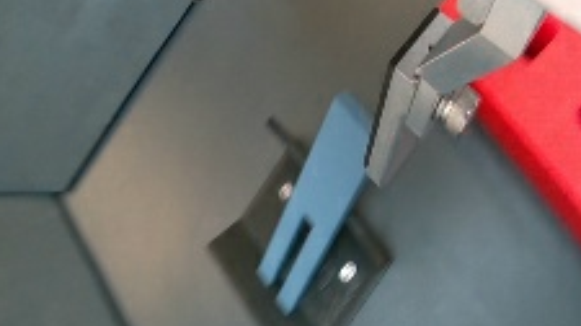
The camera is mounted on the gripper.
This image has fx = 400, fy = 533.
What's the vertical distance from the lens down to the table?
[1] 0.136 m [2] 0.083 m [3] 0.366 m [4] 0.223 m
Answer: [3] 0.366 m
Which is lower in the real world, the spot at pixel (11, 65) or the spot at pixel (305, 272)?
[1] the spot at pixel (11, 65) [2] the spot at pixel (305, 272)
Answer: [2] the spot at pixel (305, 272)
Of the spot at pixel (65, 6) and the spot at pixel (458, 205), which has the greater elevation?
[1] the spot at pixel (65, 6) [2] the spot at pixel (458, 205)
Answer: [1] the spot at pixel (65, 6)
